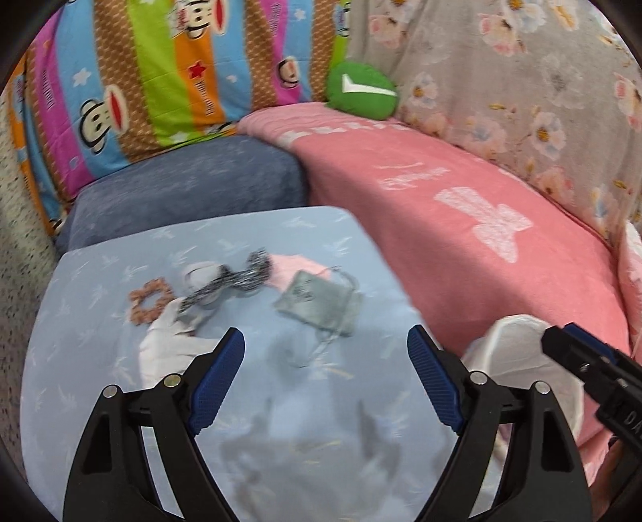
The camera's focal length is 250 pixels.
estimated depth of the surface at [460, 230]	15 inches
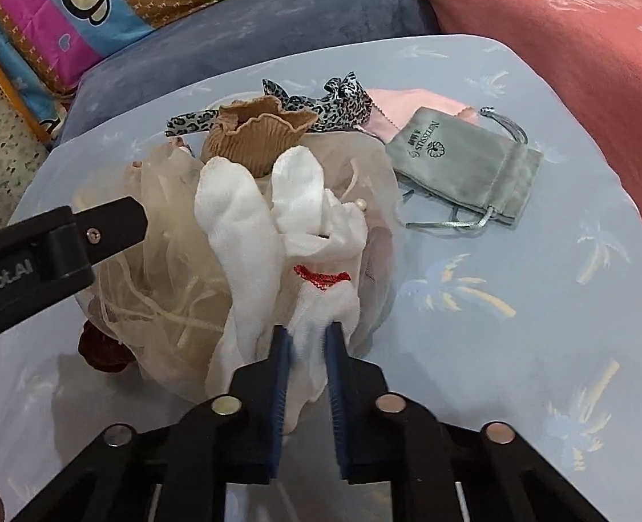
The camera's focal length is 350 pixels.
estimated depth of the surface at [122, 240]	4 inches
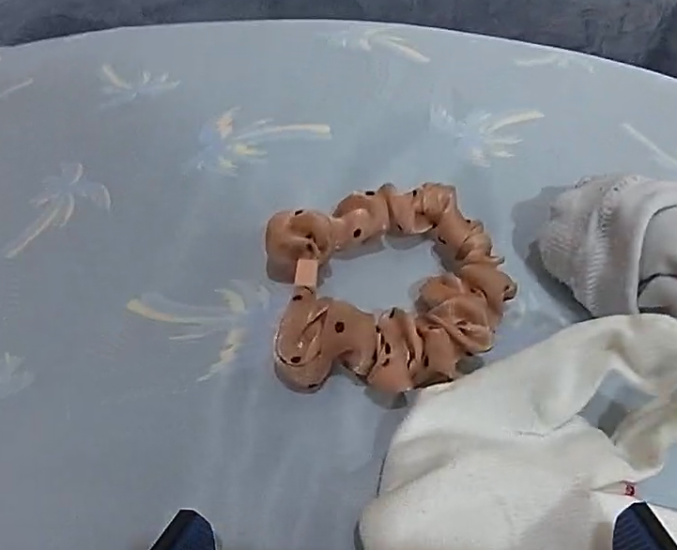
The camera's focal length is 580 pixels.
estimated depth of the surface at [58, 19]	13 inches
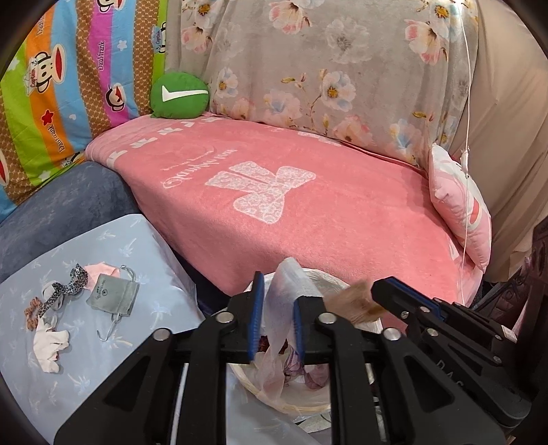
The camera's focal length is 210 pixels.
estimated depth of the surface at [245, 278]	18 inches
